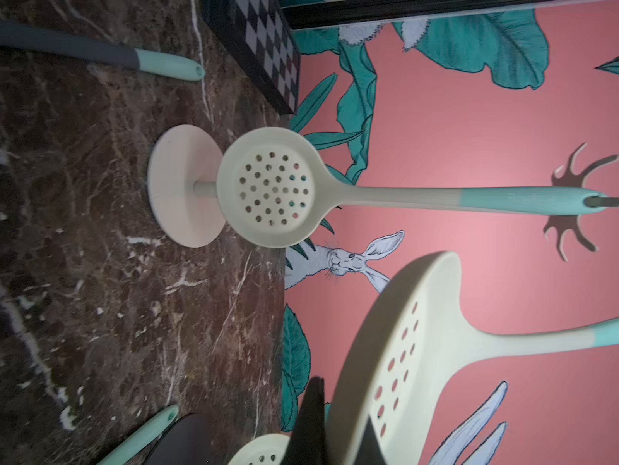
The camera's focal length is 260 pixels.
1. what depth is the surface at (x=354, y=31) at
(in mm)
about 610 mm
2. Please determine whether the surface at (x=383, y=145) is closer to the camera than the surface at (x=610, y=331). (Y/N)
N
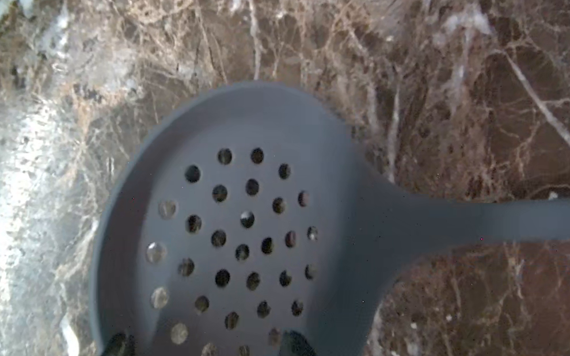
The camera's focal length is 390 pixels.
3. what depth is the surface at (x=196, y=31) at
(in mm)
about 141 mm
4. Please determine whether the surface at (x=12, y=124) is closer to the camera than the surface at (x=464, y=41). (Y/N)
Y
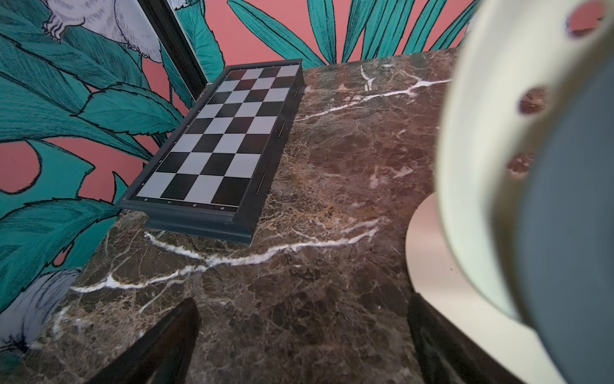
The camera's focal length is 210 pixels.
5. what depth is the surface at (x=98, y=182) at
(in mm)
about 269 mm
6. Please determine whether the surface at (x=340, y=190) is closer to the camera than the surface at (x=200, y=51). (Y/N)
Y
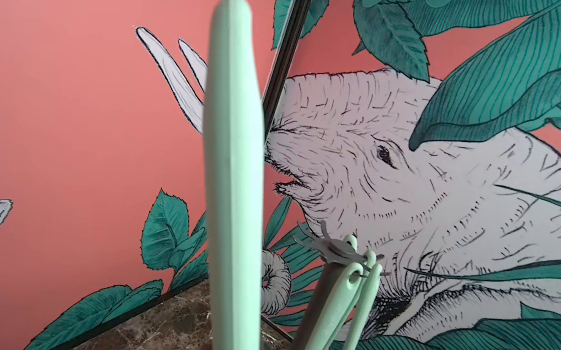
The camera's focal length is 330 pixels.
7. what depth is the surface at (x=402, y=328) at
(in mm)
about 798 mm
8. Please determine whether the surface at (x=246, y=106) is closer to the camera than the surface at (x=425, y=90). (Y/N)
Y
